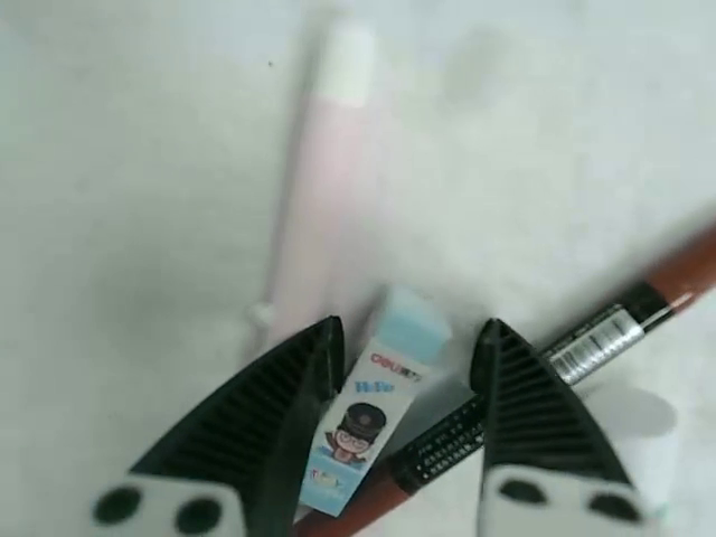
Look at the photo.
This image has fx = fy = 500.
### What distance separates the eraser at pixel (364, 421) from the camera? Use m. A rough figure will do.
About 0.13 meters.

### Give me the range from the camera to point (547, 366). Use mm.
It's 111 millimeters away.

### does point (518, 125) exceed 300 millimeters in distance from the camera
no

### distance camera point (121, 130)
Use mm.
Depth: 113 millimeters.

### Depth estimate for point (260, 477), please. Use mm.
Estimated at 85 millimeters.

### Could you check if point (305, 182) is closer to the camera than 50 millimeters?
no

